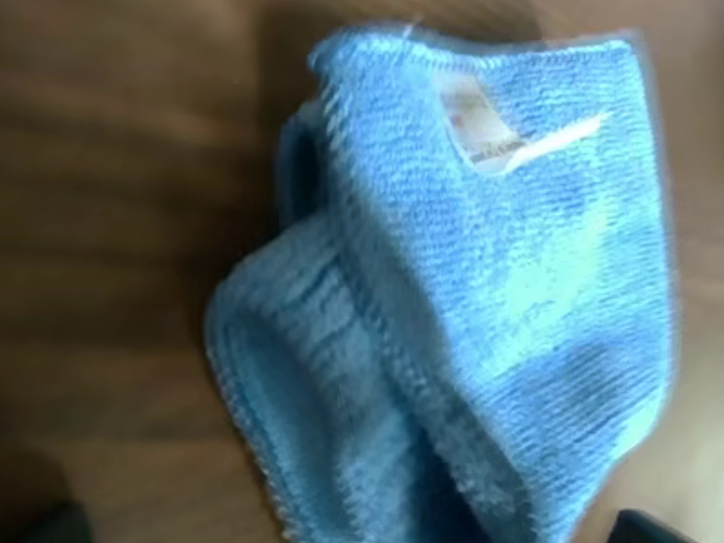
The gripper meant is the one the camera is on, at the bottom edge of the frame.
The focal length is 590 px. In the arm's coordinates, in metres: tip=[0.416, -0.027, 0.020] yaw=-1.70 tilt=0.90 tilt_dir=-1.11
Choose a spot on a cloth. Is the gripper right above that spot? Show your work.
Cloth: at (440, 330)
Going straight down, the gripper lands at: (213, 492)
Offset right in the picture: about 0.021 m
Offset up in the picture: about 0.033 m
Picture right, in the arm's axes = (cos(yaw), sin(yaw)) = (cos(-1.70), sin(-1.70)) = (-0.129, -0.992)
Picture up, in the arm's axes = (-sin(yaw), cos(yaw)) = (0.992, -0.129)
Move = offset right * picture right + offset up * picture up = 0.021 * (-0.129, -0.992) + 0.033 * (0.992, -0.129) = (0.030, -0.025) m
Goal = tip + move = (0.416, -0.027) + (0.030, -0.025) = (0.446, -0.052) m
Distance to move = sqrt(0.030^2 + (-0.025)^2) = 0.039 m
Lined up (within 0.02 m)? 0.039 >= 0.02, so no
